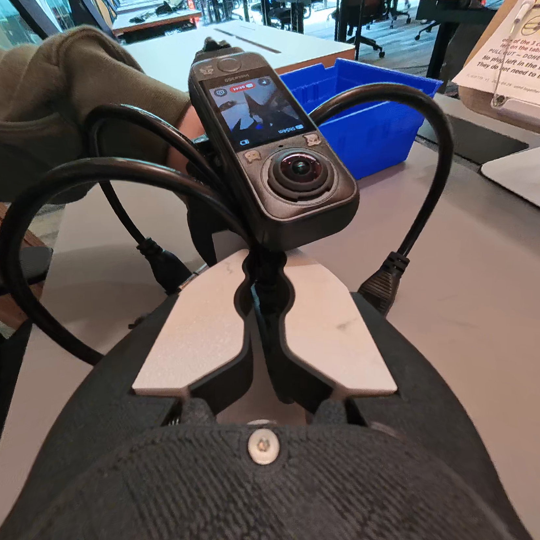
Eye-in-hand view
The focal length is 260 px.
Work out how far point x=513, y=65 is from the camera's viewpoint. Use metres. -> About 0.261 metres.
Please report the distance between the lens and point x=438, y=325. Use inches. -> About 9.2 inches.
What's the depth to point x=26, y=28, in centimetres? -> About 369.1 centimetres.
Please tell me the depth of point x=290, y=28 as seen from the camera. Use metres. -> About 3.429 metres.
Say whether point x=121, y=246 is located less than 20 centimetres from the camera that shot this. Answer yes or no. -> No.
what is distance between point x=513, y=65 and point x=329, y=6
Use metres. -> About 6.367 metres.
